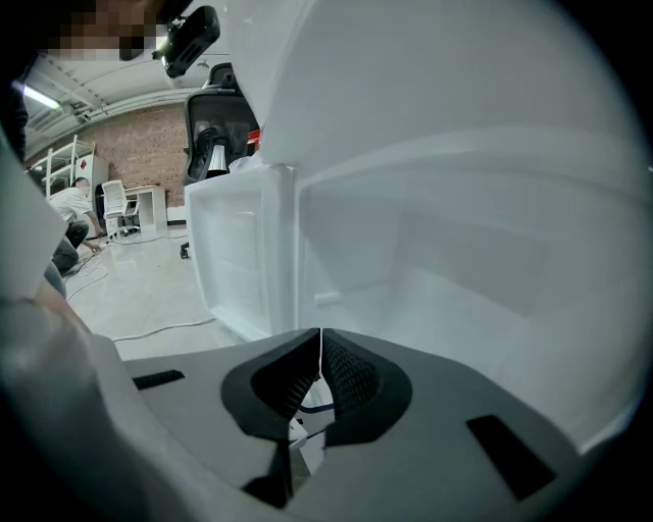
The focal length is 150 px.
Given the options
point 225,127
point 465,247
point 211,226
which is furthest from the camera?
point 225,127

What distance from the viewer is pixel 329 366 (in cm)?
9.2

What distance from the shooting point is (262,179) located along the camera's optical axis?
17.4 cm

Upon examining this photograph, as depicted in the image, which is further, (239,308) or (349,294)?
(239,308)

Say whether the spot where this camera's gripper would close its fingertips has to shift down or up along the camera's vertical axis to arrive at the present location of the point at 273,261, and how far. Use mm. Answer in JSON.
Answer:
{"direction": "up", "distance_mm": 49}

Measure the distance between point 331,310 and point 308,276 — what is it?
2.94 inches

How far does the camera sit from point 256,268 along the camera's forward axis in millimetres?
279

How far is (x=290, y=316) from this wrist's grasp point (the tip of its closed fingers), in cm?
13.3

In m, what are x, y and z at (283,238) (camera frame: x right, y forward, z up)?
(-0.055, 0.191, 0.026)

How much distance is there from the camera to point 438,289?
0.184 m

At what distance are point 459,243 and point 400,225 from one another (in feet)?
0.278

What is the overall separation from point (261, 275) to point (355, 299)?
0.176 metres

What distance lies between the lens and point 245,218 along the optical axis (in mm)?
255

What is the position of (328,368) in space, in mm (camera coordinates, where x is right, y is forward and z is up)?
(1, 93, -76)

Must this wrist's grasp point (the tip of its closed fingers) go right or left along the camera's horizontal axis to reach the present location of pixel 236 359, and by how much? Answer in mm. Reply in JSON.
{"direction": "left", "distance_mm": 35}

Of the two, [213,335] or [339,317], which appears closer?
[339,317]

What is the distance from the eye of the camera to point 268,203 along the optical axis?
18.1 cm

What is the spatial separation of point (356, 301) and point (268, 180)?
220mm

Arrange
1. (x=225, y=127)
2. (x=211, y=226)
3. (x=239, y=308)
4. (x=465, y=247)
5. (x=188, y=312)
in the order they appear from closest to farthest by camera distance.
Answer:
1. (x=465, y=247)
2. (x=211, y=226)
3. (x=239, y=308)
4. (x=188, y=312)
5. (x=225, y=127)

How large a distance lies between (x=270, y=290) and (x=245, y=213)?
0.145 meters

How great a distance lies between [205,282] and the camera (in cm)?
34.4

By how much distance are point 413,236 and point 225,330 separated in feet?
1.696

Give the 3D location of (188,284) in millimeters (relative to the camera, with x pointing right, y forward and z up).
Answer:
(-657, 585, -127)

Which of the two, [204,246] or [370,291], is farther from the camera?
[204,246]

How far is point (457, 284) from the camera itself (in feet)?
0.522

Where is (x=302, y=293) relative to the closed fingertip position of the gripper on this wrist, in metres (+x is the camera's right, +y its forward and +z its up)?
(-0.027, 0.108, 0.003)

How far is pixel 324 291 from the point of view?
22.5 cm
